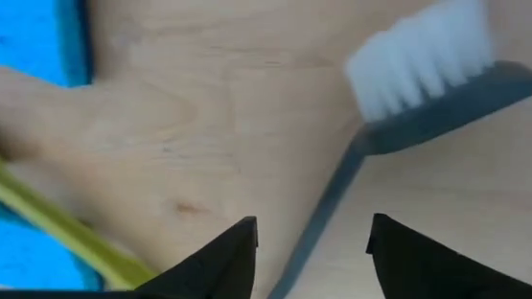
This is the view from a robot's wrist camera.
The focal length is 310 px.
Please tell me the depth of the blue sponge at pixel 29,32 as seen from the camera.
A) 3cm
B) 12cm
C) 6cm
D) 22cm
B)
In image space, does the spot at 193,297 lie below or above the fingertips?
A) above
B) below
B)
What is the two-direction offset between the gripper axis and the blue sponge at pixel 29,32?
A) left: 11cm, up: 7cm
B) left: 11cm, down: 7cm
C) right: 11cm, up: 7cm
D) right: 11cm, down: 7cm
A)
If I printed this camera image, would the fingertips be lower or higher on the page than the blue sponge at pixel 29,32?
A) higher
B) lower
B)
